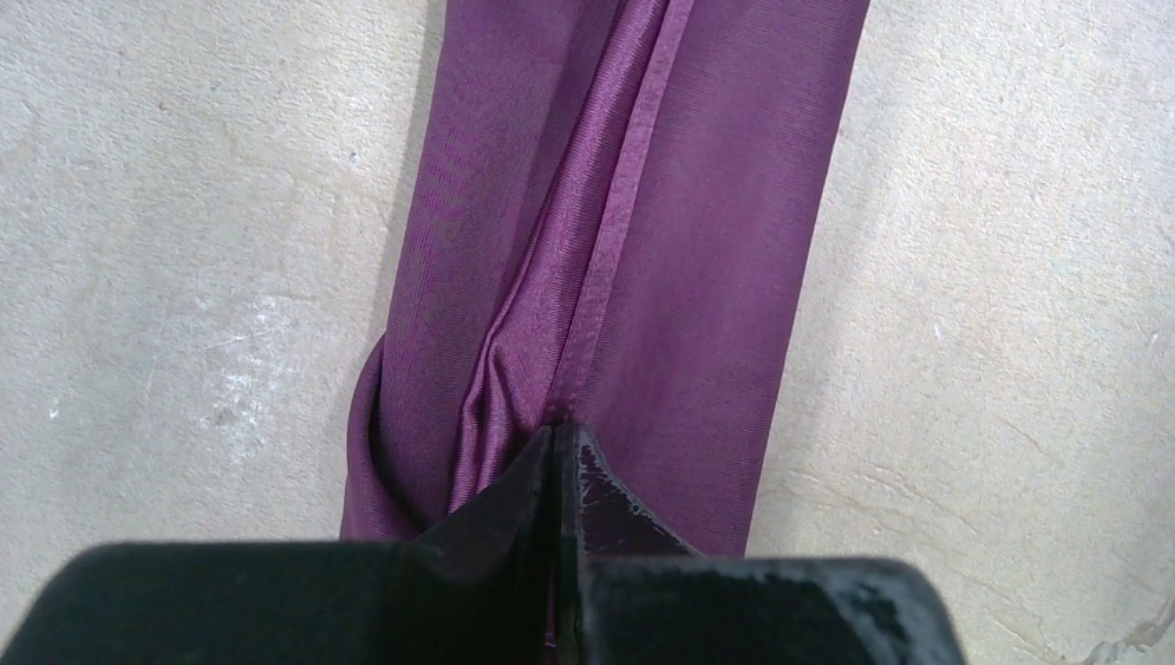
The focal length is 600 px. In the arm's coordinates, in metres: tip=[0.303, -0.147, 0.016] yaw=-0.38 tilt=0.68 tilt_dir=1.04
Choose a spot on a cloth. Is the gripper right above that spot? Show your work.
Cloth: at (633, 118)
Where the gripper would land: (562, 427)
Error right in the image ≈ 0.017 m
Error up in the image ≈ 0.077 m
Image right, in the arm's axes = (cos(yaw), sin(yaw)) = (cos(-0.38), sin(-0.38)) = (0.929, -0.371)
Image up, in the arm's axes = (-sin(yaw), cos(yaw)) = (0.371, 0.929)
Move = error right × image right + error up × image up = 0.017 × (0.929, -0.371) + 0.077 × (0.371, 0.929) = (0.044, 0.065) m
Target = tip + move = (0.303, -0.147) + (0.044, 0.065) = (0.347, -0.082) m
Length of the move = √(0.044² + 0.065²) = 0.078 m
Lined up (within 0.02 m)? 0.078 ≥ 0.02, so no
